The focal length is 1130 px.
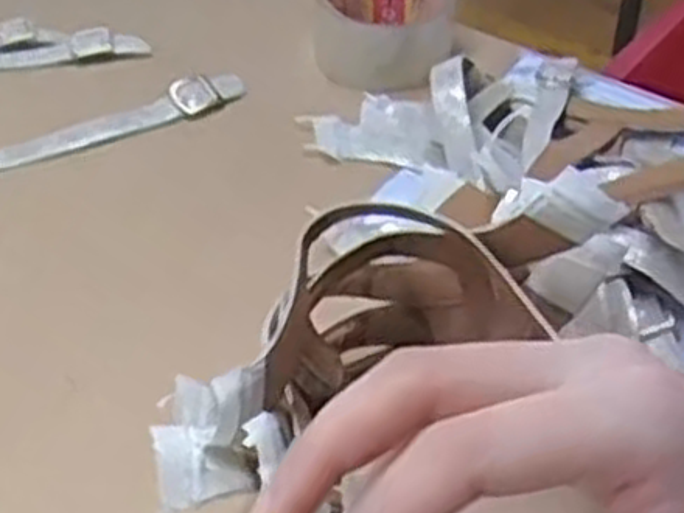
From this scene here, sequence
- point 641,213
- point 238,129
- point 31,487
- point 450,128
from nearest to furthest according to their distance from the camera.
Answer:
1. point 31,487
2. point 641,213
3. point 450,128
4. point 238,129

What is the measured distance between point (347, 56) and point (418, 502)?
533 mm

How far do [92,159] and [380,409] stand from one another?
46.2 centimetres

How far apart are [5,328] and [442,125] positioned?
0.260m

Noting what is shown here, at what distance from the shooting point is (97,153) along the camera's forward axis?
670 millimetres

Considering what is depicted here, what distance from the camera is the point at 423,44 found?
2.314 feet

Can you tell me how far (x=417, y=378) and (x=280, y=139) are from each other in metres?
0.470

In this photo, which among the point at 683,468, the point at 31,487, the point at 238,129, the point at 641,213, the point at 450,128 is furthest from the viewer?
the point at 238,129

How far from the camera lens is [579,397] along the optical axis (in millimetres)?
234

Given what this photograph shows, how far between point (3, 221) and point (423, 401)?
1.438 ft

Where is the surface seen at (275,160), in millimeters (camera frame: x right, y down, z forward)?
(-39, -58, 687)

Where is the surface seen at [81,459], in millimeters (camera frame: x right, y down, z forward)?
(-114, 90, 506)

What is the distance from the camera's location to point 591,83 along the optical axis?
0.719 meters

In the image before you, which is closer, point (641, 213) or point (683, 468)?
point (683, 468)

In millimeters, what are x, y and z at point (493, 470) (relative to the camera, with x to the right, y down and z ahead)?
(31, 43, 225)

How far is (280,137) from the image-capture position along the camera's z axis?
699 mm

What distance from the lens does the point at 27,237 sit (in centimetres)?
62.2

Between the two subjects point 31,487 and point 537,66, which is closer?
point 31,487

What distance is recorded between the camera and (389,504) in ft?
0.747

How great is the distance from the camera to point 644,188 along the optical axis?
1.793 feet

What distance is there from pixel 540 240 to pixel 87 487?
22.1 centimetres

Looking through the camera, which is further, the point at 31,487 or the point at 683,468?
the point at 31,487

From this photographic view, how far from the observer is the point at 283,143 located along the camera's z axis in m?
0.694
